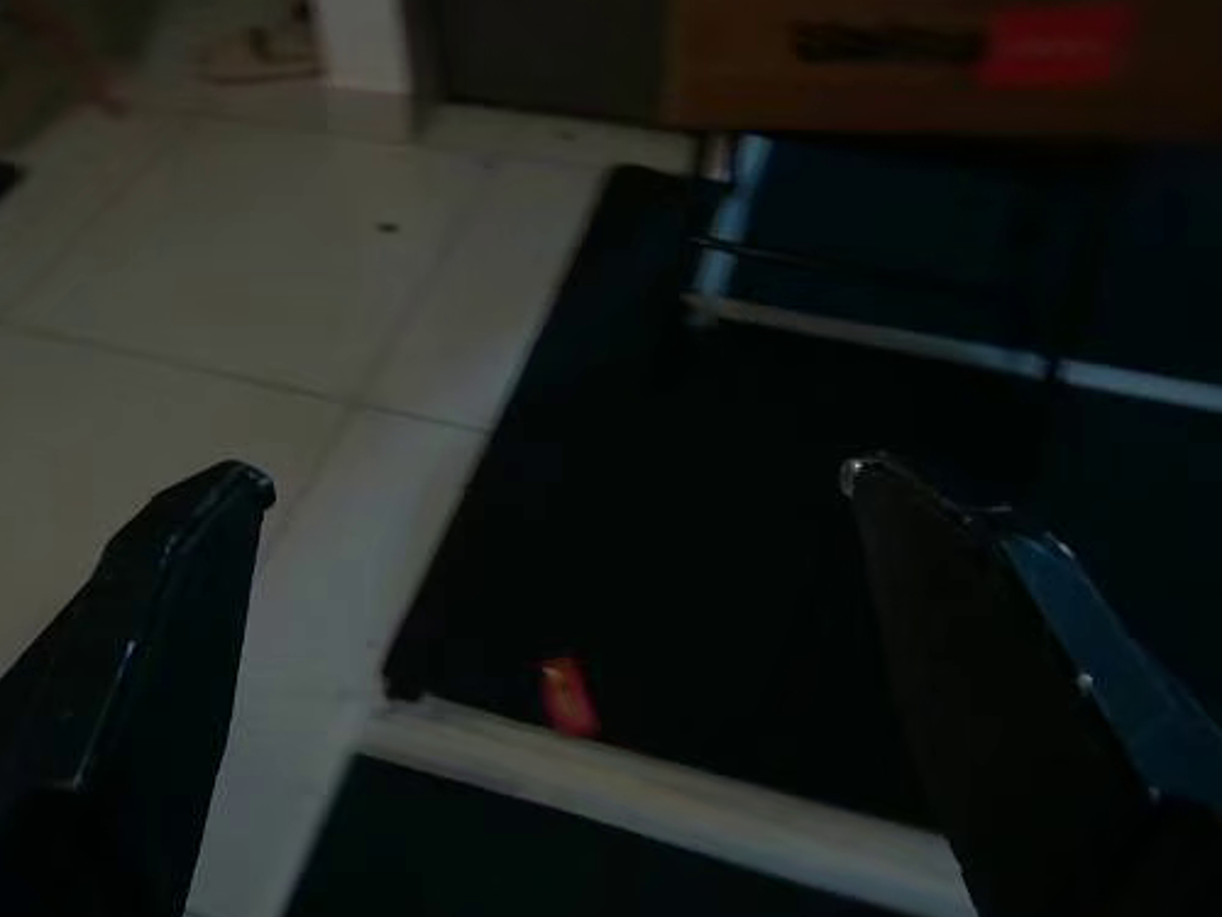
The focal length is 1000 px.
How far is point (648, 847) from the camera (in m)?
0.811
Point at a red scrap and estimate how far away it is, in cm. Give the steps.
Pixel: (565, 693)
Opposite edges: (557, 659), (577, 738)
Size in the image = √((577 − 557)² + (738 − 659)²) = 81 px
Physical size ≈ 7.3 cm
Distance from the camera = focal length × physical size / size in the image = 1000 × 7.3 / 81 = 90.1 cm
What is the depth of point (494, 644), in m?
0.957
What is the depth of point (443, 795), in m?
0.856
